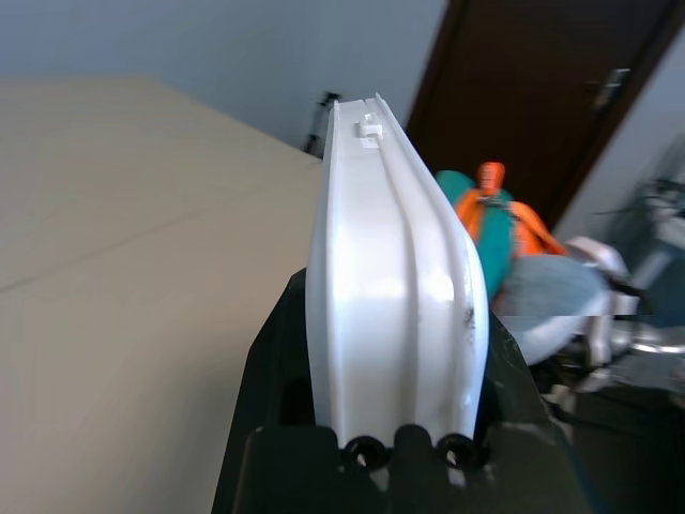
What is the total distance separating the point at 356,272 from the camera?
7.7 cm

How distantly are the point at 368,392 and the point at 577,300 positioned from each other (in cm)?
23.7

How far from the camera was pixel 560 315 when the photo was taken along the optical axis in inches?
10.37

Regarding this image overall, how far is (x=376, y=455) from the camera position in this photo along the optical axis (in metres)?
0.07

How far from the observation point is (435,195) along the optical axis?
9.0 cm

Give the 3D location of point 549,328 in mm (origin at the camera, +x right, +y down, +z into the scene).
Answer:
(131, 44, 267)

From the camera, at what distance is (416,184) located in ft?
0.31

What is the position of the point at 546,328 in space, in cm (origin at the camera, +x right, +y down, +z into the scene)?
(12.9, 4.4, 26.6)

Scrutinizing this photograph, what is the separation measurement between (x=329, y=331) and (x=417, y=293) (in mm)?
17

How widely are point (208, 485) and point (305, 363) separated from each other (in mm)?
304

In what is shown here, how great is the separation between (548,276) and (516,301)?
26mm

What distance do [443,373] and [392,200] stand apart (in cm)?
3.7

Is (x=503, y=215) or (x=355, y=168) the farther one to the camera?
(x=503, y=215)

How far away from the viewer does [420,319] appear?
0.07 metres

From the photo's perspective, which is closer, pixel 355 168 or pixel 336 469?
pixel 336 469

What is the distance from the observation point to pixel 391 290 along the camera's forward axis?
7.6cm

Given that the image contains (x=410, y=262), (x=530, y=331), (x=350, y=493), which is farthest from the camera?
(x=530, y=331)

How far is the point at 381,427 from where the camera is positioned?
0.07 metres

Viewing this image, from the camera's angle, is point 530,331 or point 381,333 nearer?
point 381,333

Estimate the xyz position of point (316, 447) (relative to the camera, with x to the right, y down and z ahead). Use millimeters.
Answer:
(-4, 28, 62)

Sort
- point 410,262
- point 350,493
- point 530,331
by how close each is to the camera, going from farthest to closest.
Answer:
point 530,331 → point 410,262 → point 350,493

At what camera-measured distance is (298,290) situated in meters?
0.10

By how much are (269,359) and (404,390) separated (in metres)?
0.03
